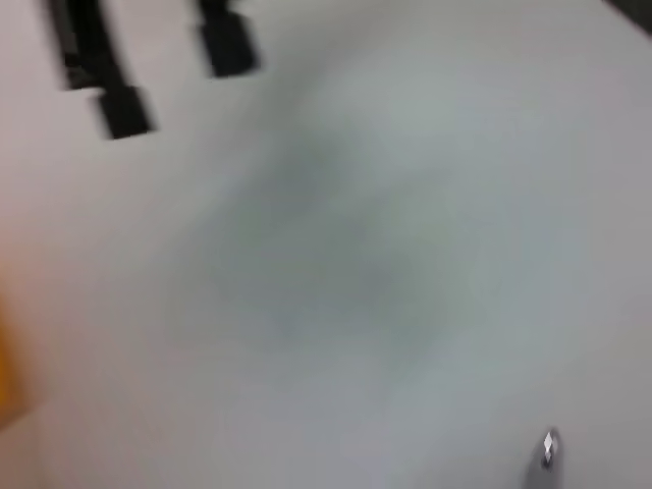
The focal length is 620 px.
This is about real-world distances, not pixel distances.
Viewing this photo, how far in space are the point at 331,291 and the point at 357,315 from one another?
1.8 cm

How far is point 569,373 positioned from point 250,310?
0.512 ft

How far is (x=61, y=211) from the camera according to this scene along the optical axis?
375mm

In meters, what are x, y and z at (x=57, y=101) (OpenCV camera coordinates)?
(-0.167, -0.093, 0.401)

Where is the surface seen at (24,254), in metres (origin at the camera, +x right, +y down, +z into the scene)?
(-0.175, 0.004, 0.373)

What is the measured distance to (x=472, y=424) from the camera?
28.1cm

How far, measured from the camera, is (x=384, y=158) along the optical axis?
32.9 cm

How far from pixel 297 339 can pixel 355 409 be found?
44 millimetres

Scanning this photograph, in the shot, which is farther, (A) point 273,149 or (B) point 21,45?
(B) point 21,45

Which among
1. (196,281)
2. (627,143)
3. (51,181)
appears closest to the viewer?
(627,143)

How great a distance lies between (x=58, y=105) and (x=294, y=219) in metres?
0.183

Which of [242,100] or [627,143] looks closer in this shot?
[627,143]

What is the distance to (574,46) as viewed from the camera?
0.318m

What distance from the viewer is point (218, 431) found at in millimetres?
312

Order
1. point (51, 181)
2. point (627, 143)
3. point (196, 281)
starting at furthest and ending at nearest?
point (51, 181) → point (196, 281) → point (627, 143)

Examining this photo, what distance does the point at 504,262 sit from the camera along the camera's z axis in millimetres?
297

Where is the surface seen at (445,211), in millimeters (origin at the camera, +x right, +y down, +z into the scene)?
(64, -18, 312)

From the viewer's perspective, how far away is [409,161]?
325mm

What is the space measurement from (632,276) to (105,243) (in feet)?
0.903

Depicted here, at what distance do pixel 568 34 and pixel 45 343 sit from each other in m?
0.327

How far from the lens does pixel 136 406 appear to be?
1.074 feet

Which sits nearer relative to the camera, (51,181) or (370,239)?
(370,239)

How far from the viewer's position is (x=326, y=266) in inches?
12.61
